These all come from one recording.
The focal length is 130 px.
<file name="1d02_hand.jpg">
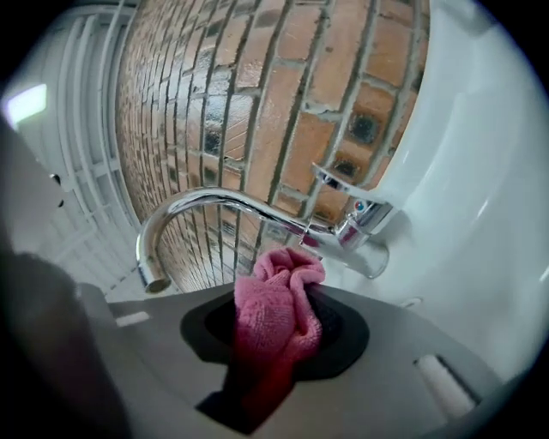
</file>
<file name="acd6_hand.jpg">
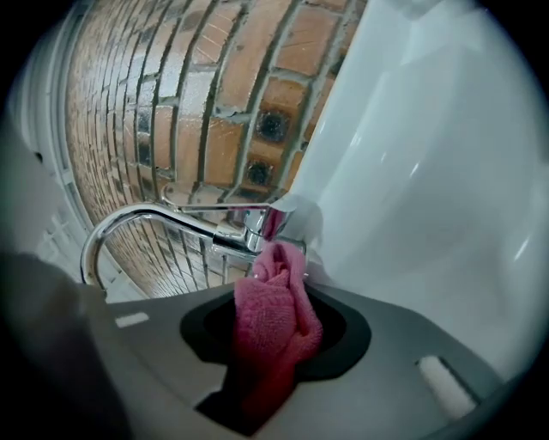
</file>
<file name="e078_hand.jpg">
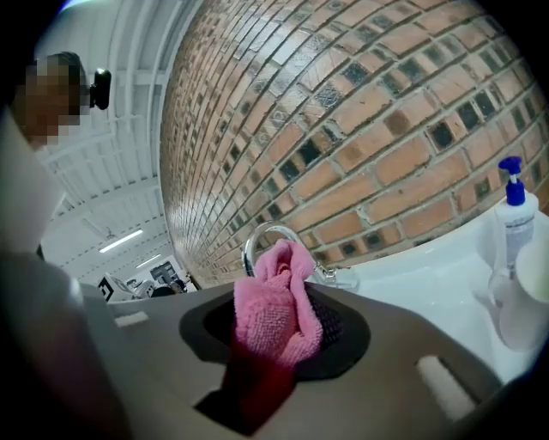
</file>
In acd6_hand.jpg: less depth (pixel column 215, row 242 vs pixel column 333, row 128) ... pixel column 333, row 128
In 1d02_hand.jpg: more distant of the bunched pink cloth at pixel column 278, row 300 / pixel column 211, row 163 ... pixel column 211, row 163
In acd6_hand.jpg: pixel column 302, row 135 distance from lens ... 0.139 metres
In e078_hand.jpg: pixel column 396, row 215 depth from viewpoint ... 0.202 metres
